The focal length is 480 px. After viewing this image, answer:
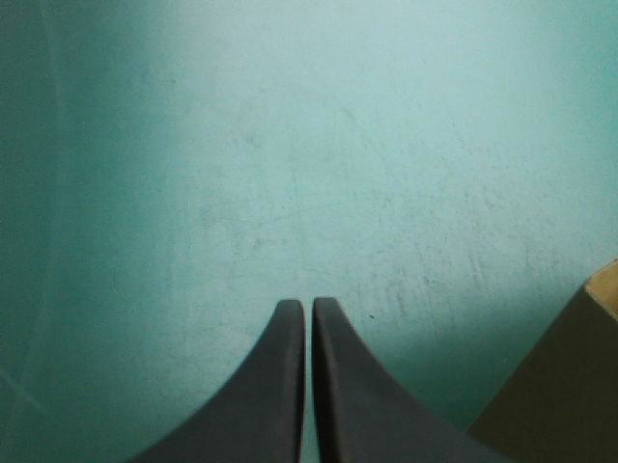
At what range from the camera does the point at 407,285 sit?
13.75 inches

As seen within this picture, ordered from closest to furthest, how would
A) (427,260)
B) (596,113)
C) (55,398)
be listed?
(55,398) < (427,260) < (596,113)

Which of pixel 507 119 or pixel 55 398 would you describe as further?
pixel 507 119

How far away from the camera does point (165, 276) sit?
0.305 metres

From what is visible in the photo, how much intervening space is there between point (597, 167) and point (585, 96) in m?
0.088

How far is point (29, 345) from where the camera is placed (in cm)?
26.8

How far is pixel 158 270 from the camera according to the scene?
12.02 inches

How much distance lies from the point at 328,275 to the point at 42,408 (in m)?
0.186

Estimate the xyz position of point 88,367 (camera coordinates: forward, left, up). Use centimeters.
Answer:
(27.2, 12.2, -9.1)

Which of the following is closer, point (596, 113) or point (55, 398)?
point (55, 398)

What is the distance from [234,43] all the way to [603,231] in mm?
359

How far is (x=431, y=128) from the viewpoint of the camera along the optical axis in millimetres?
423

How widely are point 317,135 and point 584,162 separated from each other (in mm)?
264

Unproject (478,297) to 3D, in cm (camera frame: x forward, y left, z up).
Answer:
(36.1, -13.0, -6.8)

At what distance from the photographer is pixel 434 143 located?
41.6 cm

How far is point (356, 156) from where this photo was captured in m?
0.388

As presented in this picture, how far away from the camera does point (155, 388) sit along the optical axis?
0.277 metres
